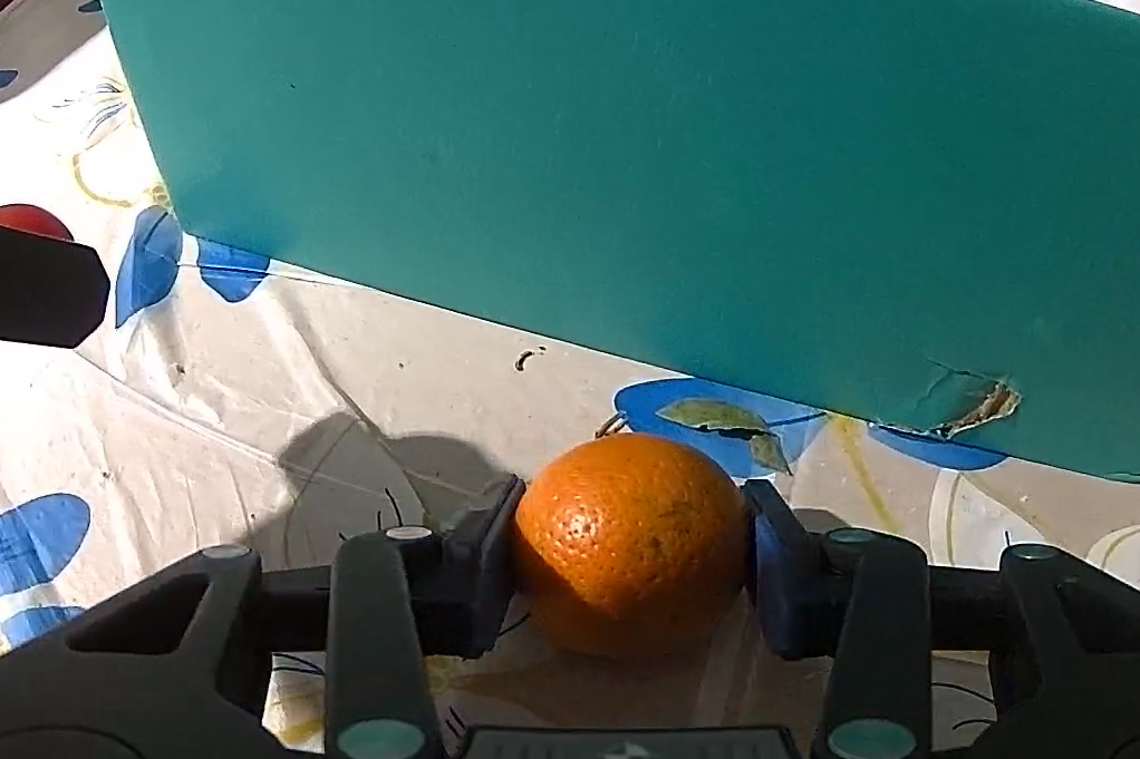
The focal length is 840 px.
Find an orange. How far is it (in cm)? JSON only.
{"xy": [630, 533], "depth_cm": 11.3}
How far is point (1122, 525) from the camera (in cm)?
16.3
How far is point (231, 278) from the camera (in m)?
0.218
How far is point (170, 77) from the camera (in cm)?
18.5
